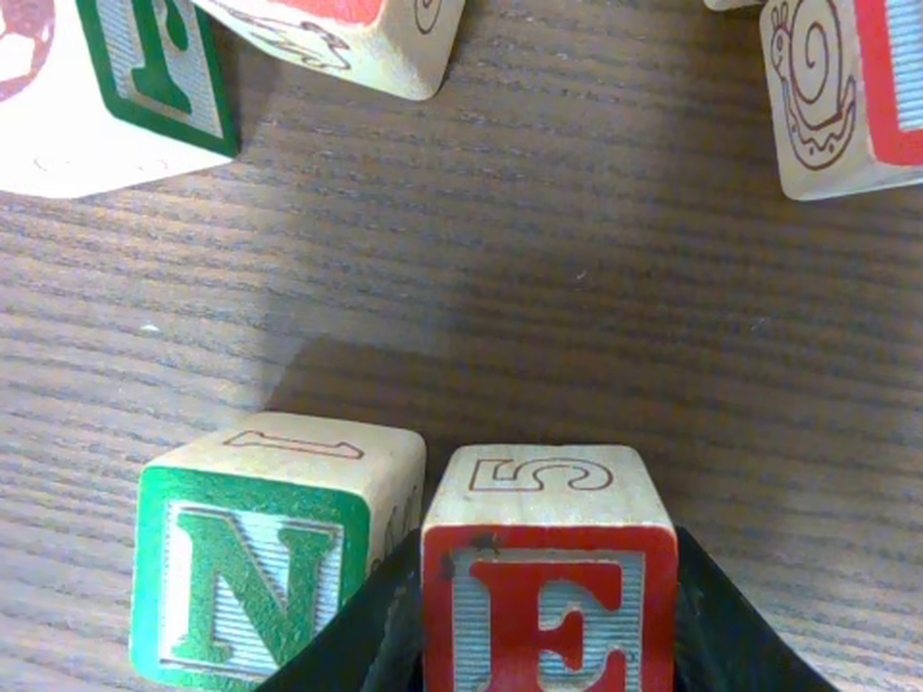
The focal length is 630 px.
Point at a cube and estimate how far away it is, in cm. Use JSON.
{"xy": [281, 502], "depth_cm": 7.9}
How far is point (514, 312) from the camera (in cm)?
10.1
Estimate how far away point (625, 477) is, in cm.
8.9
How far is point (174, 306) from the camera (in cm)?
10.4
